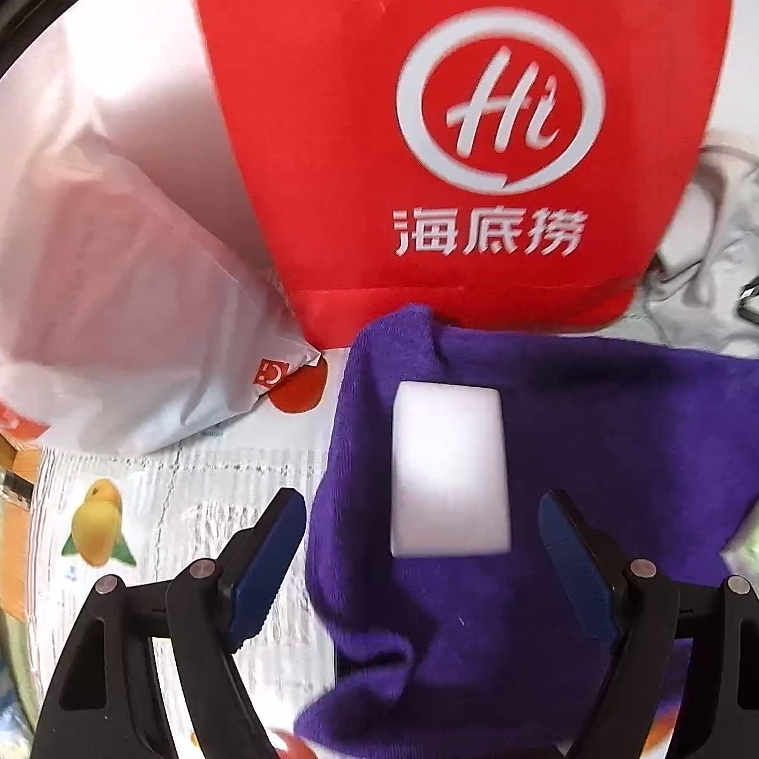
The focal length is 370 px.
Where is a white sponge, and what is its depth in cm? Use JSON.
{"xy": [450, 477], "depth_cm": 15.7}
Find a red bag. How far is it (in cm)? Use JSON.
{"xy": [486, 153], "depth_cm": 12.6}
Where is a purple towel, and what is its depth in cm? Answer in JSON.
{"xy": [473, 657], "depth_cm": 14.4}
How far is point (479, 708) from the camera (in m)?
0.129
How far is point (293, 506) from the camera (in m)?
0.102
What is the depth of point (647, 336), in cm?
25.3
